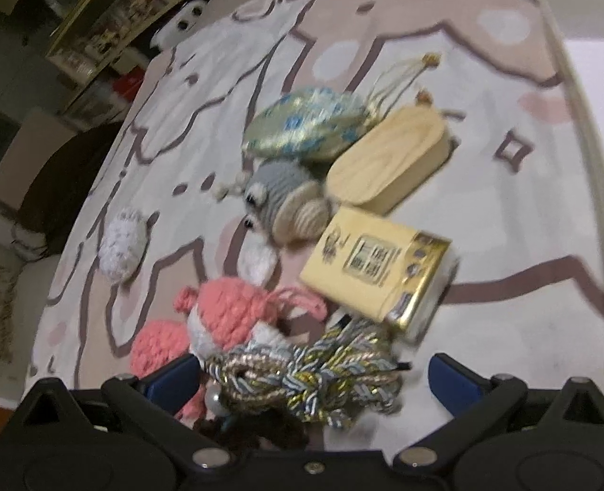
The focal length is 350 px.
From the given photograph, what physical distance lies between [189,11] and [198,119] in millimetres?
828

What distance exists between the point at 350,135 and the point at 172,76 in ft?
1.464

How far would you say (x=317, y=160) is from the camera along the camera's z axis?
23.5 cm

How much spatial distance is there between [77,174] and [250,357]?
1159 millimetres

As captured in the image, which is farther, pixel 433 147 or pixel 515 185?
pixel 433 147

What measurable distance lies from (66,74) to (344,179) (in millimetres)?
1731

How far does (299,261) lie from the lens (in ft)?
0.771

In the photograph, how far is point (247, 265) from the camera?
250mm

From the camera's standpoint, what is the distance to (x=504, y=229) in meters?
0.170

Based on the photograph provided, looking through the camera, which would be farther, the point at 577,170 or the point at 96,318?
the point at 96,318

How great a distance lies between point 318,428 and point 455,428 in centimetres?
13.3

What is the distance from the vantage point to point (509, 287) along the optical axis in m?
0.157

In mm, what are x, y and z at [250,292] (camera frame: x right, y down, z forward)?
(-30, 27, 202)

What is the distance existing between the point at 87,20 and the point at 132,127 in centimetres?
121.8

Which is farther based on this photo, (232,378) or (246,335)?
(246,335)

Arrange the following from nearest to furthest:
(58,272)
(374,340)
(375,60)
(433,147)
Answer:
(374,340), (433,147), (375,60), (58,272)

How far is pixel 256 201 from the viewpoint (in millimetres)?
216

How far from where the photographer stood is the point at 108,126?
1054mm

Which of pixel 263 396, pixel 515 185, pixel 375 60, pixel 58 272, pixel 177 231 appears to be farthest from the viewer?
pixel 58 272

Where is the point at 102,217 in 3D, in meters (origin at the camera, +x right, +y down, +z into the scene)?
(-0.271, -0.041, 0.424)

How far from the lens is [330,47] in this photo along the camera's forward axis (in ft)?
1.083

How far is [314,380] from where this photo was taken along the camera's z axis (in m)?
0.135

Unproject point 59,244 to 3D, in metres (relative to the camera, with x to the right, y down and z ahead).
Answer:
(-0.817, -0.018, 0.986)
